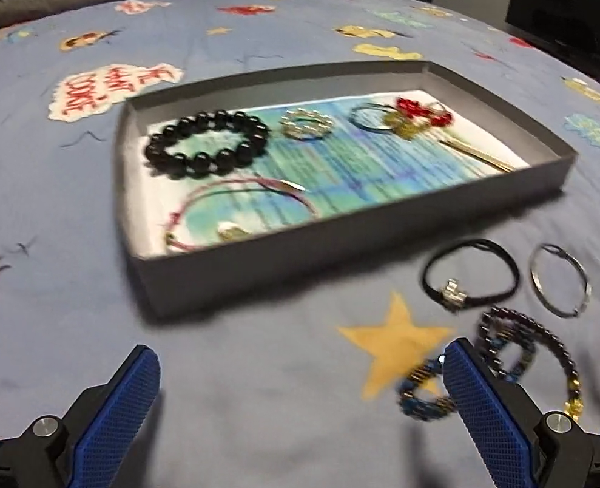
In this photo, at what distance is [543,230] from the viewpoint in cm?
20.4

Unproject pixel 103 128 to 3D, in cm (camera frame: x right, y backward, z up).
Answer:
(-16.4, -27.1, 9.7)

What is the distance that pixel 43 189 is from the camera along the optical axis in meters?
0.211

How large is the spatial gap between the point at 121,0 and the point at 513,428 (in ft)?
4.011

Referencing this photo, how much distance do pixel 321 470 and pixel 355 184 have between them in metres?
0.165

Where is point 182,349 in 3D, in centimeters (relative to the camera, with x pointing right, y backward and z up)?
(-4.7, -14.1, -4.2)

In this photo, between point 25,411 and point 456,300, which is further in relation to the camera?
point 456,300

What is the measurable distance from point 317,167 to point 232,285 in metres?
0.118

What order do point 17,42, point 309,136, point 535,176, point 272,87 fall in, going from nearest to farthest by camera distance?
point 535,176, point 309,136, point 272,87, point 17,42

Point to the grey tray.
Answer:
[338,233]

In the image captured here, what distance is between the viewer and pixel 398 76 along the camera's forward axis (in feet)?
1.112

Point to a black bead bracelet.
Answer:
[208, 146]

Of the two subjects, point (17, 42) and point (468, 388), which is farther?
point (17, 42)

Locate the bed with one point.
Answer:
[241, 451]

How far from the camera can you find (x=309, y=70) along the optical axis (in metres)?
0.303

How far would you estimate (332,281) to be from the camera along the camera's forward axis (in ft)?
0.560

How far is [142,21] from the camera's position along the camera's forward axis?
599mm

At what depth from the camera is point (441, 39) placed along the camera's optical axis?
60.7cm

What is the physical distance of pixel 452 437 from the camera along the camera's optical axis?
0.416ft

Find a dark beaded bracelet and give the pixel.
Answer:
(520, 348)

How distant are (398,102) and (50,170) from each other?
30.0cm

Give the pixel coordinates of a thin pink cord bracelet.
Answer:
(241,209)
